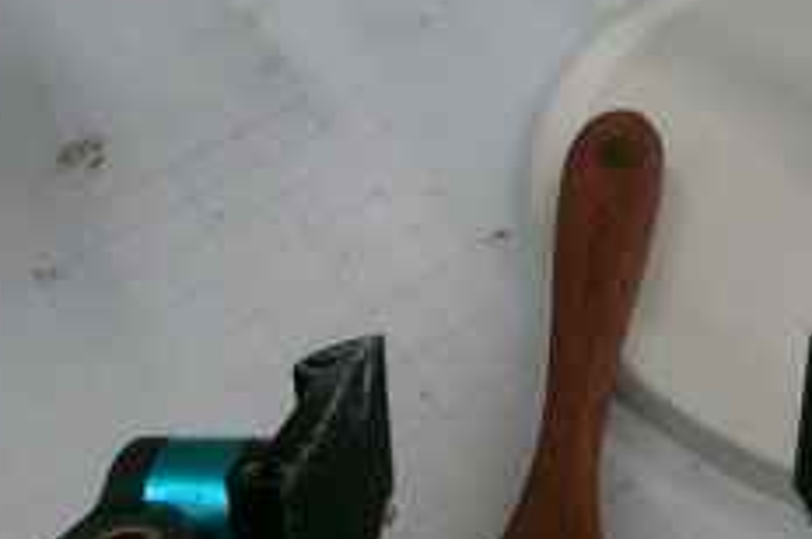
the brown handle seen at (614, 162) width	16 mm
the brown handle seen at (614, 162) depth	175 mm
